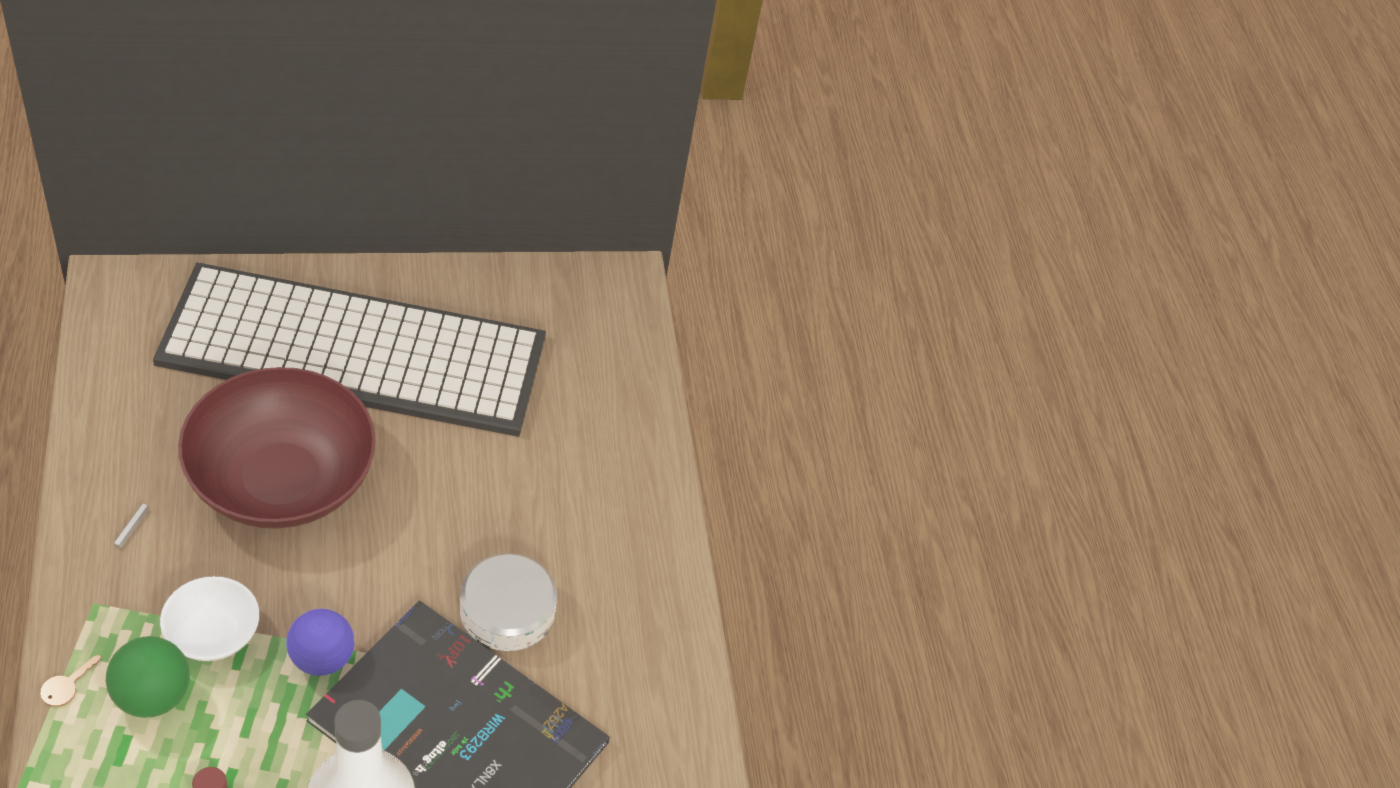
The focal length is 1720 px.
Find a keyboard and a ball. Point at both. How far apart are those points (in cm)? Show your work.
Keyboard: pixel (356, 346), depth ≈ 168.3 cm
Ball: pixel (147, 677), depth ≈ 138.7 cm
Difference in the image plane ≈ 29.6 cm
Depth difference = 168.3 - 138.7 = 29.6 cm
Distance = √(difference in the image plane² + depth difference²) = √(29.6² + 29.6²) = 41.9 cm
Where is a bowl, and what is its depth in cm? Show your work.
Pixel: (210, 618)
Edges: (179, 648), (242, 585)
Span in the image = √((242 - 179)² + (648 - 585)²) = 89 px
True span ≈ 7.4 cm
Depth = focal length · true span / span in the image = 1720 · 7.4 / 89 = 143.0 cm
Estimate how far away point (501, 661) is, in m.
1.496
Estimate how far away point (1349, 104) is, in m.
3.315
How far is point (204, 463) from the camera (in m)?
1.571
